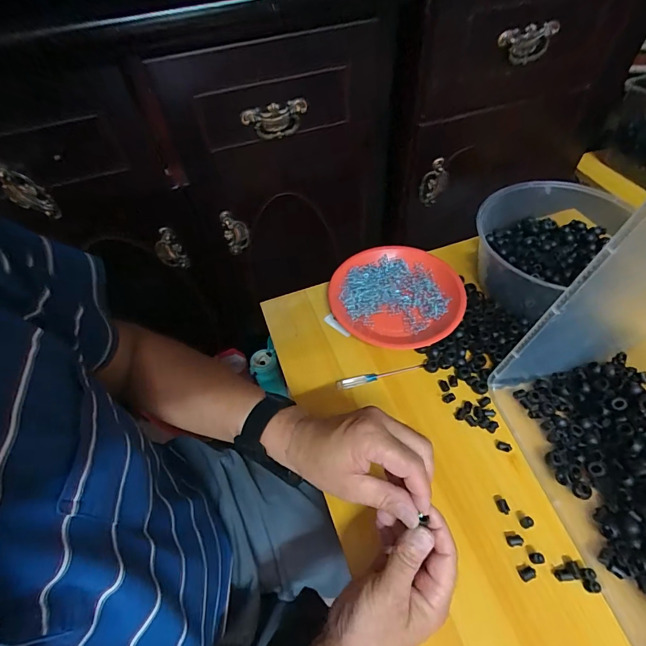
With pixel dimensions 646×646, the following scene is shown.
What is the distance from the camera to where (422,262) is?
1.948 ft

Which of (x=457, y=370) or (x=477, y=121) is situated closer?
(x=457, y=370)

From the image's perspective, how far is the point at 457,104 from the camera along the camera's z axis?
0.56m

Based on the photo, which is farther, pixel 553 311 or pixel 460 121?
pixel 460 121

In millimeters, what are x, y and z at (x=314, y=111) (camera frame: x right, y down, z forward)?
(-12, -296, 519)

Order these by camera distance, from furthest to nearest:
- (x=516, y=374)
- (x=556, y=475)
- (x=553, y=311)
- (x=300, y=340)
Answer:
(x=300, y=340) > (x=516, y=374) > (x=556, y=475) > (x=553, y=311)

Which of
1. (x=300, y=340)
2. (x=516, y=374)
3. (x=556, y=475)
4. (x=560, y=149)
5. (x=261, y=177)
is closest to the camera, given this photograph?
(x=556, y=475)

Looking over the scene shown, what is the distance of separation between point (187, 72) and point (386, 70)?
0.27 metres

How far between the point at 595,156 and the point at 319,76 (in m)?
0.56

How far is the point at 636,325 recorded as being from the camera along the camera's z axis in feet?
1.31

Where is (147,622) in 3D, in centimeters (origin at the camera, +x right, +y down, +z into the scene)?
(-12.5, 21.4, 26.6)

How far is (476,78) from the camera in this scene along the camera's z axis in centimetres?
52.9

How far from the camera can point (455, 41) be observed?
0.48m

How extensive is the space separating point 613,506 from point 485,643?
0.611 feet

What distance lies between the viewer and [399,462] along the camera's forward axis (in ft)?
0.96

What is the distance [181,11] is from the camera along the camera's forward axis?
37.9 cm

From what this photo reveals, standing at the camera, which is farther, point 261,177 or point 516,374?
point 261,177

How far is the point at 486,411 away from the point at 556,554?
0.15m

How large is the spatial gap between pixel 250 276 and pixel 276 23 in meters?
0.51

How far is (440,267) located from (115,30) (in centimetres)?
49.0

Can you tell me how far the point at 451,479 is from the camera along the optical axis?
16.44 inches

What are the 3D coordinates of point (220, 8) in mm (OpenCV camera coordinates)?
(-108, -331, 391)

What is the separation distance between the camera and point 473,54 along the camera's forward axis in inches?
19.61
